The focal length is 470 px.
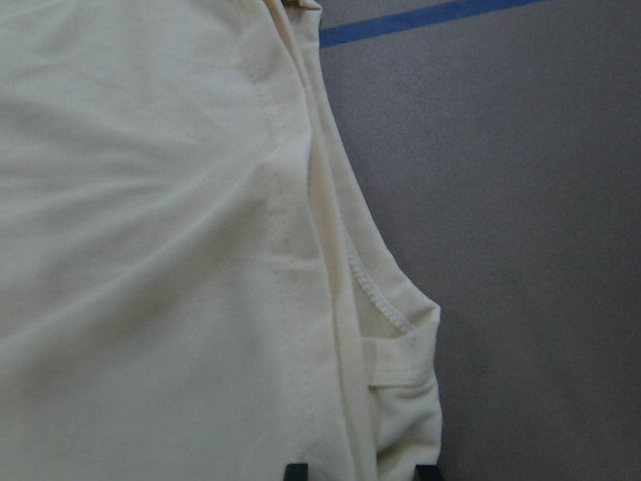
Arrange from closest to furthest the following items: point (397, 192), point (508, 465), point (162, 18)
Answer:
point (508, 465) < point (397, 192) < point (162, 18)

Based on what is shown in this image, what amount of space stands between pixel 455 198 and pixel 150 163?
0.407 ft

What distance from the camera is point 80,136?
0.195 m

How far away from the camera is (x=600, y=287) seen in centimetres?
17.2

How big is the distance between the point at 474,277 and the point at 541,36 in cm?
11.8

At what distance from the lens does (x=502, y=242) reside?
18.0 centimetres

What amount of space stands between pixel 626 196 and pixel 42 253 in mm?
228

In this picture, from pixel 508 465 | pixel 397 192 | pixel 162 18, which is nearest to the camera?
pixel 508 465

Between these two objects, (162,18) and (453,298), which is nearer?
(453,298)

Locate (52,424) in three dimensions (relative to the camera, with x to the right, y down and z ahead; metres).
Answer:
(-0.092, 0.063, 0.160)

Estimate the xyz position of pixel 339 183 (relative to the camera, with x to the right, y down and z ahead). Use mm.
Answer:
(8, -23, 188)

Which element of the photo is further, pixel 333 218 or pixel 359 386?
pixel 333 218

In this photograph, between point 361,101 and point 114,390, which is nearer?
point 114,390

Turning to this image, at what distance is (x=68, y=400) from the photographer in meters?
0.162

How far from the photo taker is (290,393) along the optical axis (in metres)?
0.160

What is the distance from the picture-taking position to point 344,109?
20.3cm

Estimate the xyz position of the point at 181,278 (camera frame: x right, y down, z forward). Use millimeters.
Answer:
(-51, 14, 173)

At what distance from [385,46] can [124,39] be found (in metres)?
0.119

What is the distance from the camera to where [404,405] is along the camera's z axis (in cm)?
15.9

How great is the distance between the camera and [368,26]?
0.215 meters

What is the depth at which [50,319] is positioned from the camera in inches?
6.65

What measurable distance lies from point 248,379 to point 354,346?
0.039 metres

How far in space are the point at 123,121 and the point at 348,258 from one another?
11.2cm
